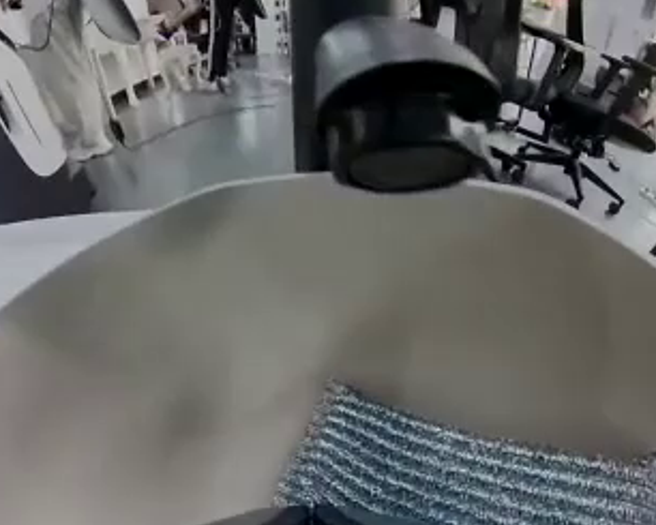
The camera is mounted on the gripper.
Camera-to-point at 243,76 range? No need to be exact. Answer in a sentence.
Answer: The depth at the point at 243,76 is 3.5m.
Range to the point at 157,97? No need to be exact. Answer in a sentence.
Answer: The point at 157,97 has a depth from the camera of 2.9m.
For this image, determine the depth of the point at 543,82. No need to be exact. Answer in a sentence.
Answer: Relative to the camera, the point at 543,82 sits at a depth of 1.1m.
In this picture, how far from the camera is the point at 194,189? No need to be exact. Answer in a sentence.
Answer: The distance from the camera to the point at 194,189 comes out to 1.4m.
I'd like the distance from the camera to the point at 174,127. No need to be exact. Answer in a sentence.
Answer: The point at 174,127 sits 2.1m from the camera.
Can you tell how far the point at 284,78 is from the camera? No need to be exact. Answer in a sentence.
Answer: Relative to the camera, the point at 284,78 sits at a depth of 3.2m.
